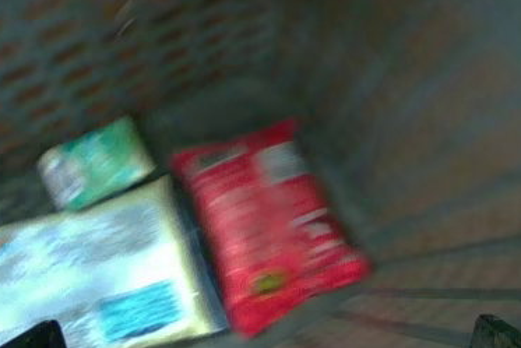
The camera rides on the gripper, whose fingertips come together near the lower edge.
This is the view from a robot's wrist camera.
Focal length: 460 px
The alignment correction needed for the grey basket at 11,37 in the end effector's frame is one hundred fifty-three millimetres left and thirty-three millimetres up.
